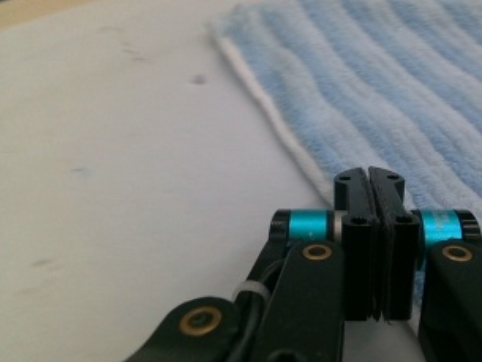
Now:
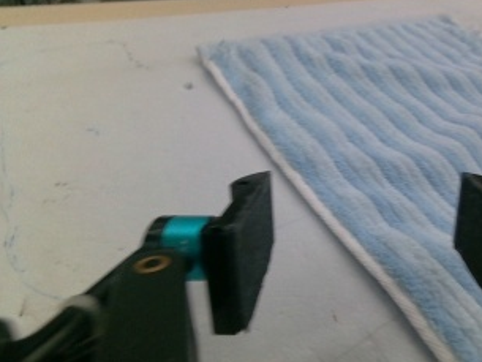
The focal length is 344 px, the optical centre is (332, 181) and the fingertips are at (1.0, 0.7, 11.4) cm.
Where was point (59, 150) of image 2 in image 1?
[41, 209]
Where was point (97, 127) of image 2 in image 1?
[86, 164]
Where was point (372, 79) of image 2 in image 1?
[463, 25]
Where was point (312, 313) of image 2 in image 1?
out of view
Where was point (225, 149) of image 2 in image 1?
[250, 178]
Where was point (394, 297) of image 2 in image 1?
out of view
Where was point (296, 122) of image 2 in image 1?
[351, 124]
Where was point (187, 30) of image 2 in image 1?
out of view
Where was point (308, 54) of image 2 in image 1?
[363, 1]
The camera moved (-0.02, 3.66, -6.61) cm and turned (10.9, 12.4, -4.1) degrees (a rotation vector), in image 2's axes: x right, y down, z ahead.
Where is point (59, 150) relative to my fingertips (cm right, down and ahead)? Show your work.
In image 1: (41, 209)
Lens distortion: small
Without the rotation = (41, 209) rotated by (-10.9, -12.4, 4.1) degrees = (-137, 263)
Disparity in x = -137 − 59 = -196 px
Pixels from centre = -137 − 332 = -469 px
Depth = (focal length × move right − pixels from centre × move ahead) ÷ disparity = (344 × (-0.02) − (-469) × (-6.61)) ÷ (-196) = (-6.88 − 3100.09) ÷ (-196) = -3106.97 ÷ (-196) = 15.9 cm
Right of the camera ≈ -12.8 cm
Down from the camera ≈ -1.4 cm
Offset = (right, down, depth) − fingertips = (-12.8, -1.4, 15.9) − (1.0, 0.7, 11.4) = (-13.8, -2.1, 4.5) cm
Between the fingers? no
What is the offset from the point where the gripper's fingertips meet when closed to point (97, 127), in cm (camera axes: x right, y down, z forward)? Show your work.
In image 1: (86, 164)
Lens distortion: small
Without the rotation = (86, 164) rotated by (-10.9, -12.4, 4.1) degrees = (-51, 209)
Disparity in x = -51 − 97 = -148 px
Pixels from centre = -51 − 332 = -383 px
Depth = (focal length × move right − pixels from centre × move ahead) ÷ disparity = (344 × (-0.02) − (-383) × (-6.61)) ÷ (-148) = (-6.88 − 2531.63) ÷ (-148) = -2538.51 ÷ (-148) = 17.2 cm
Right of the camera ≈ -11.9 cm
Down from the camera ≈ -2.8 cm
Offset = (right, down, depth) − fingertips = (-11.9, -2.8, 17.2) − (1.0, 0.7, 11.4) = (-12.9, -3.5, 5.8) cm
Between the fingers? no
